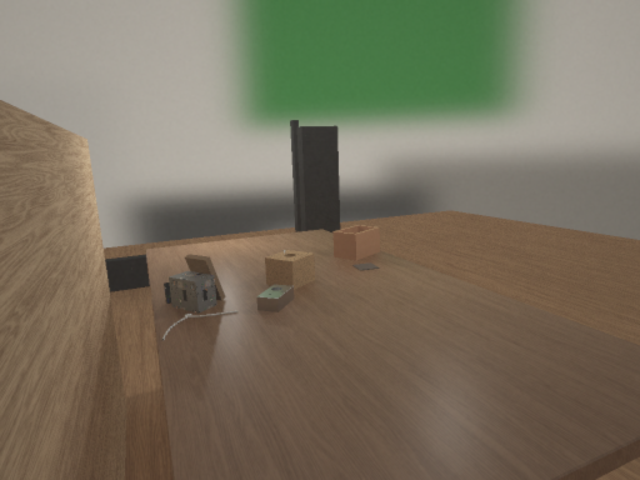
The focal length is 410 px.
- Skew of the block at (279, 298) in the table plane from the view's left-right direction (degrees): 71°
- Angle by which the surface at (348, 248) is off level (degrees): 90°
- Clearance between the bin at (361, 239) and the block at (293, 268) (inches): 9 in
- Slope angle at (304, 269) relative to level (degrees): 90°
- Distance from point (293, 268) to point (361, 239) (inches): 15 in
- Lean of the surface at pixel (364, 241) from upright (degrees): 0°
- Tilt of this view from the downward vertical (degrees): 78°
